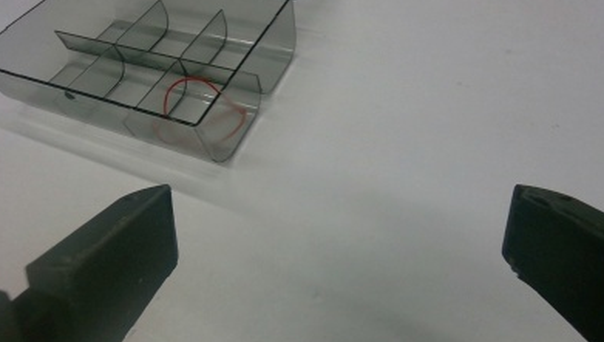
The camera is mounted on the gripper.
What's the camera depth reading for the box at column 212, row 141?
about 19.0 cm
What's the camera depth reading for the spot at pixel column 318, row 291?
about 16.2 cm
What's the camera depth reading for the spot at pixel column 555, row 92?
about 21.7 cm
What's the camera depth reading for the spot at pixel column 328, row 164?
about 20.2 cm
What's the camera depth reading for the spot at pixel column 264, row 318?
about 15.8 cm
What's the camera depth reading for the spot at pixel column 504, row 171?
about 18.8 cm
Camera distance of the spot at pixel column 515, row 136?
about 20.0 cm
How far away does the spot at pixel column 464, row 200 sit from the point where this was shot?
about 18.1 cm
